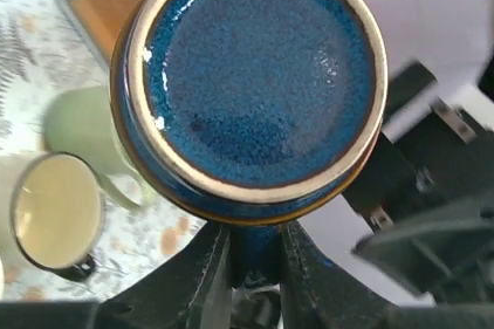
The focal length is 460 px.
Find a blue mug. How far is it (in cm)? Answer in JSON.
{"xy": [249, 61], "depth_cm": 9.1}
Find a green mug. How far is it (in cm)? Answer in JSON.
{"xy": [77, 122], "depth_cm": 41.4}
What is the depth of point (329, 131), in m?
0.090
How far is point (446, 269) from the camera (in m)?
0.269
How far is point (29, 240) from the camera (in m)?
0.378
